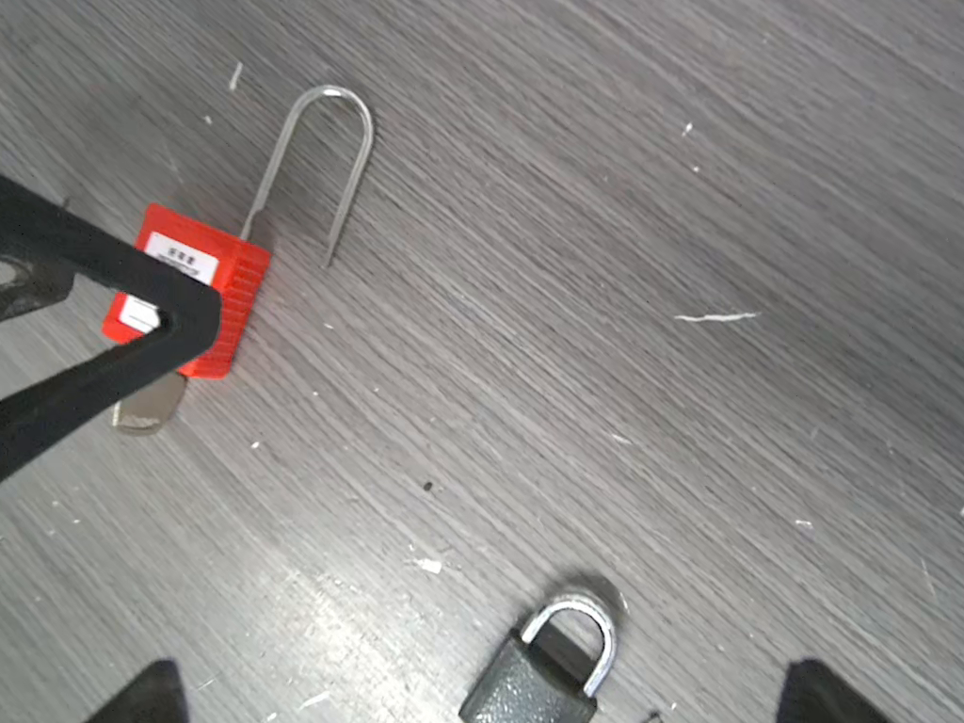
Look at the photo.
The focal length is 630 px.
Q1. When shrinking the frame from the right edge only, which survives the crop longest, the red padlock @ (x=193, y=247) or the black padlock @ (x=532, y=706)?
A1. The red padlock.

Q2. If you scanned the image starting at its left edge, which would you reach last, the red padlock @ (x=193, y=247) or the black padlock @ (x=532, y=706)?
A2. The black padlock.

